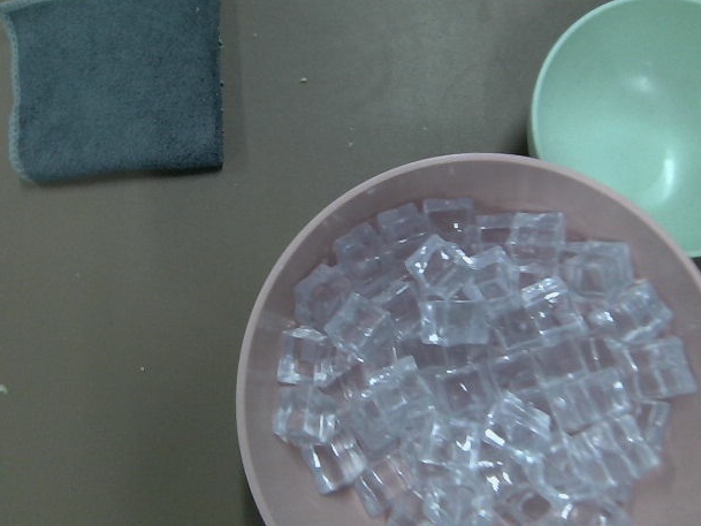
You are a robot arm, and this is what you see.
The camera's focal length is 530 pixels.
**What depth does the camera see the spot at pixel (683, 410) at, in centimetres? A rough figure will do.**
From the lens, the spot at pixel (683, 410) is about 23 cm away.

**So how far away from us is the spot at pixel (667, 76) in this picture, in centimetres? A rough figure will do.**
From the lens, the spot at pixel (667, 76) is about 31 cm away.

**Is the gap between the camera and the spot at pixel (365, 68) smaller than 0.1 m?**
No.

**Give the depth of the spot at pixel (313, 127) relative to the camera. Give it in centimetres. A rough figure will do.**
Measured from the camera, the spot at pixel (313, 127) is 32 cm away.

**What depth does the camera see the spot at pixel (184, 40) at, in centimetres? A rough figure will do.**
The spot at pixel (184, 40) is at a depth of 32 cm.

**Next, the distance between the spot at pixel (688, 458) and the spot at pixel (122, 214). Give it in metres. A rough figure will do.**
A string stretched from the spot at pixel (688, 458) to the spot at pixel (122, 214) would measure 0.32 m.

